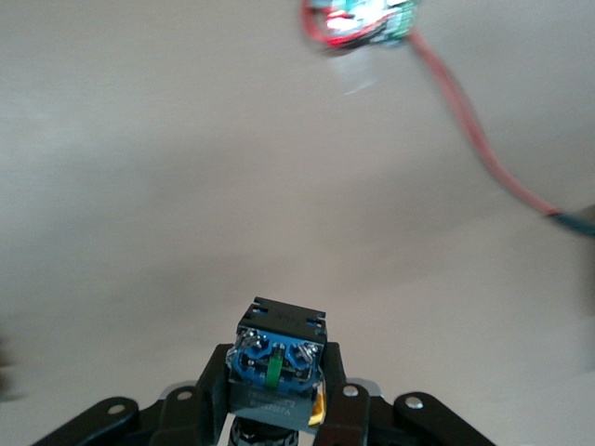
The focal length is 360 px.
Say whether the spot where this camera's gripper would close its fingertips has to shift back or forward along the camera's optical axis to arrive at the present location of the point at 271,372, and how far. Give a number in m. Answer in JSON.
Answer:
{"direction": "back", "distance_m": 0.034}

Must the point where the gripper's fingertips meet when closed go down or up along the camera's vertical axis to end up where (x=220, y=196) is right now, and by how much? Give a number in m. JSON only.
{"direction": "up", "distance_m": 0.085}

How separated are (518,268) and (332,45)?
244mm

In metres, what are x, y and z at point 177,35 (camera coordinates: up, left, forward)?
(0.121, 0.078, 0.225)

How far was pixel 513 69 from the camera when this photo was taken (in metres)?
0.253

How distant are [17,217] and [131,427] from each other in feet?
0.739

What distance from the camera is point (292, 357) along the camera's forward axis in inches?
5.15

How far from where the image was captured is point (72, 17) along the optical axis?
21.6cm

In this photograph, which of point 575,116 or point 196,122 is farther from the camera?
point 575,116

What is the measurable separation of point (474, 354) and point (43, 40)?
16.53 inches

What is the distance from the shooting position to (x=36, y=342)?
0.961 feet

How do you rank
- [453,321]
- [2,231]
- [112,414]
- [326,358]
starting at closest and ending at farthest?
[112,414] → [326,358] → [2,231] → [453,321]

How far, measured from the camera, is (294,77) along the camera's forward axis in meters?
0.241

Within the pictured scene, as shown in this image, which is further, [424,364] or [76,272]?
[424,364]

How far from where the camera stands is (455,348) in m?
0.338

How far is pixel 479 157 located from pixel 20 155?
0.327 m

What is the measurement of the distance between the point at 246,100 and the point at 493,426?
407mm

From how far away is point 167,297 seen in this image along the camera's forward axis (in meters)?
0.290

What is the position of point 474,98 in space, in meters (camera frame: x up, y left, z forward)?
(0.093, -0.125, 0.257)

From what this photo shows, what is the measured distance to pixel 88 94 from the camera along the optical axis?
9.14 inches

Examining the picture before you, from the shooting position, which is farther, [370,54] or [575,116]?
[575,116]

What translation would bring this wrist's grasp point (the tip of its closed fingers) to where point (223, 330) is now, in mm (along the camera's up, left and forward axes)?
(-26, 55, 141)

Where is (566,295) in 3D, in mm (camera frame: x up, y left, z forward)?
(-63, -244, 328)

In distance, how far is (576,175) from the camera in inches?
11.28

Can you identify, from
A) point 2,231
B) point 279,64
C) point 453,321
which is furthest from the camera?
point 453,321

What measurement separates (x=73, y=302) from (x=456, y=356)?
34.0 centimetres

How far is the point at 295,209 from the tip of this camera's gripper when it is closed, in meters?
0.133
